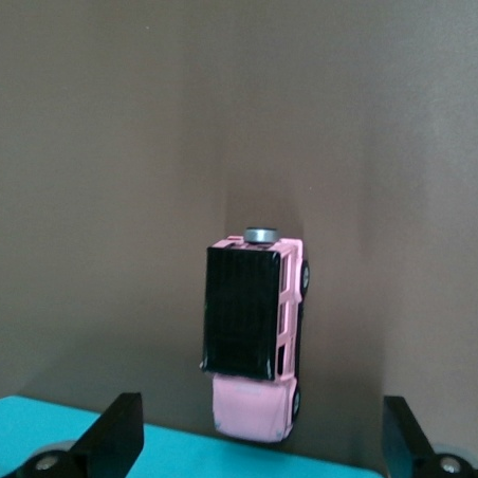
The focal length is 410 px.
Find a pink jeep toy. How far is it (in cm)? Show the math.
Location: (256, 270)
Opposite edges: (248, 439), (260, 228)
Size in the image = √((260 - 248)² + (439 - 228)²) = 211 px
Physical size ≈ 11.8 cm
Distance from the camera = focal length × physical size / size in the image = 410 × 11.8 / 211 = 22.9 cm
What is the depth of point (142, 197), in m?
0.291
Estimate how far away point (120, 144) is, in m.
0.293
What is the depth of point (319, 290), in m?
0.264
